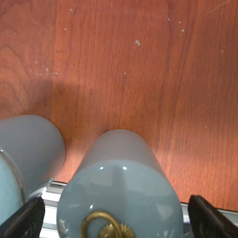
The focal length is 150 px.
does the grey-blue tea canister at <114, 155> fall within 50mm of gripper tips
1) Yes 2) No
1
